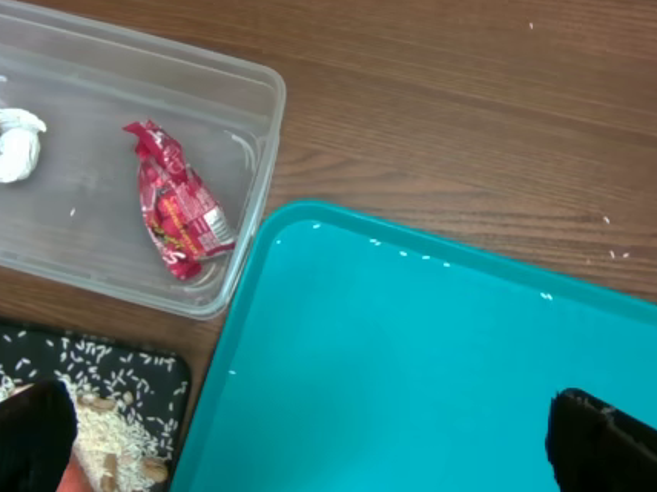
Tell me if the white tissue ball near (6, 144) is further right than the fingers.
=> No
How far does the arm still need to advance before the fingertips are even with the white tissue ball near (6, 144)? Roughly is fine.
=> Something like 0.33m.
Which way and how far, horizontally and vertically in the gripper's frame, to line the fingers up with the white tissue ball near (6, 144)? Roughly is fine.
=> The gripper should go 0.25m left and 0.04m down.
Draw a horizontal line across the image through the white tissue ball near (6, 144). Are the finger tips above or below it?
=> In the image, the finger tips are below the white tissue ball near (6, 144).
